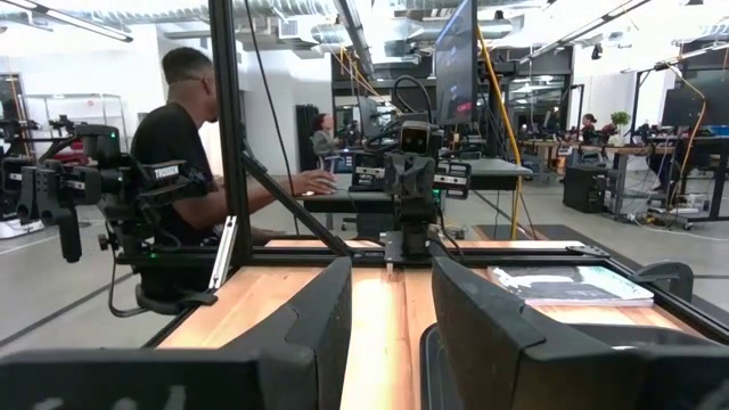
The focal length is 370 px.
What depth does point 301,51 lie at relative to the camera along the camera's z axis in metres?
5.243

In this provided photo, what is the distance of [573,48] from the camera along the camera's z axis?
16.432ft

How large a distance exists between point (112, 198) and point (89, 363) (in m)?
0.855

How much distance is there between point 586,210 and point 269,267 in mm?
4545

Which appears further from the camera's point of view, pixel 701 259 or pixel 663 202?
pixel 663 202

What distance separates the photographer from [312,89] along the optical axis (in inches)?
205.20

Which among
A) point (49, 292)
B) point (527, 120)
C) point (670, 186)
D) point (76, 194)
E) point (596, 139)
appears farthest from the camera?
point (527, 120)

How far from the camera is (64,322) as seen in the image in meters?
2.264

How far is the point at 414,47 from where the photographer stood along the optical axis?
5.211 metres

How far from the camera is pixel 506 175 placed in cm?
117.1

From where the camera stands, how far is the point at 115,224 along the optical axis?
764 mm

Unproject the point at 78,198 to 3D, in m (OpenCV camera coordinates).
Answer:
(-0.465, -0.015, 0.598)

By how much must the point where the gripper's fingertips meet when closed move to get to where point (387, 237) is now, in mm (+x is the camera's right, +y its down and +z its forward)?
(47, 49, 730)

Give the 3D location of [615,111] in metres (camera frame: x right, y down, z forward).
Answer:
(3.341, -1.277, 4.821)

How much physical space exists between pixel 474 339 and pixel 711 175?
5076 mm

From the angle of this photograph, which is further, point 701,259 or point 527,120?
point 527,120

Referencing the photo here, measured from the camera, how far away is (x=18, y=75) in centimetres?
408.6

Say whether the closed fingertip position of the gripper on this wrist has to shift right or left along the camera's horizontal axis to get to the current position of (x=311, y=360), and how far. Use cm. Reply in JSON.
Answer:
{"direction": "left", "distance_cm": 1.8}

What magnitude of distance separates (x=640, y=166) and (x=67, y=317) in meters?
5.288

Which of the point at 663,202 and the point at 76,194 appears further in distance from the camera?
the point at 663,202

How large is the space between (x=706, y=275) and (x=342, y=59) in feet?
14.651

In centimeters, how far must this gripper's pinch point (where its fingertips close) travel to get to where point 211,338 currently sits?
46.7

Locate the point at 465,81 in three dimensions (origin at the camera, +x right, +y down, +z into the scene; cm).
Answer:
(31.0, -38.1, 110.8)

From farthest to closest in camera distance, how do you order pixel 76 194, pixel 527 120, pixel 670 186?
pixel 527 120, pixel 670 186, pixel 76 194

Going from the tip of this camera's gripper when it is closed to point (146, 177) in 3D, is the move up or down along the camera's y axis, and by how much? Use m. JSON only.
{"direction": "up", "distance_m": 0.079}

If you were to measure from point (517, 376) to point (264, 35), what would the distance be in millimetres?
5766

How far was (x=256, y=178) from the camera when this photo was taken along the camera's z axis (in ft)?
2.424
